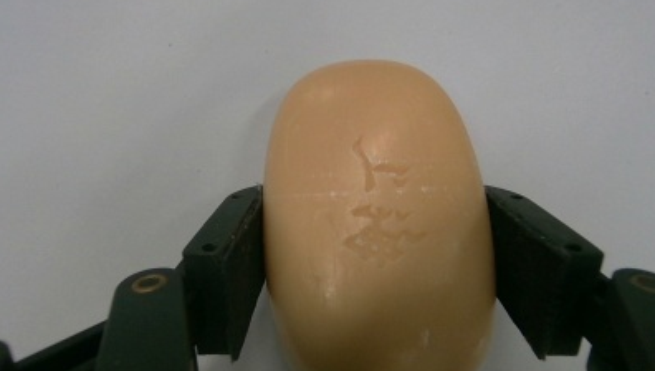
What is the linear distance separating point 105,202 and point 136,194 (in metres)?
0.010

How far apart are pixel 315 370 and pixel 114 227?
0.262ft

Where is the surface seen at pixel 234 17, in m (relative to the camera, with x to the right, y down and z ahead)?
(-0.035, -0.064, 0.137)

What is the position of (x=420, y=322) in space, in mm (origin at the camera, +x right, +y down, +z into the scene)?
(19, 27, 71)

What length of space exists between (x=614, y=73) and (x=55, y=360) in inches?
6.88

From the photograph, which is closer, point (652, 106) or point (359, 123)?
point (359, 123)

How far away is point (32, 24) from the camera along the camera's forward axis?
0.456 ft

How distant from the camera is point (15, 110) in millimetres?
128

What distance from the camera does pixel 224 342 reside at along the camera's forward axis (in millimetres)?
70

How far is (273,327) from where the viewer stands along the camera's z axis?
0.296 ft

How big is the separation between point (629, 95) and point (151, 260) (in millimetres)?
168

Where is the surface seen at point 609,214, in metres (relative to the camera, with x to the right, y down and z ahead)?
(0.089, 0.009, 0.110)

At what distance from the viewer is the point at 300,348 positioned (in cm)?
7.4

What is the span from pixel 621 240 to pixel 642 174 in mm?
24

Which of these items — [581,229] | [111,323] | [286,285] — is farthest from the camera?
[581,229]

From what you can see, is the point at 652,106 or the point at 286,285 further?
the point at 652,106

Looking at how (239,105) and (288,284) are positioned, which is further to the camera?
(239,105)

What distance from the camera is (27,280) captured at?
109 millimetres

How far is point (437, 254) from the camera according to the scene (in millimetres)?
74

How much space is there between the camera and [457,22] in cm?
13.4

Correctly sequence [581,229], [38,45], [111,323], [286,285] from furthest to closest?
[38,45], [581,229], [286,285], [111,323]

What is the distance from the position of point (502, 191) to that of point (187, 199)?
93 mm

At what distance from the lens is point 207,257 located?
66mm
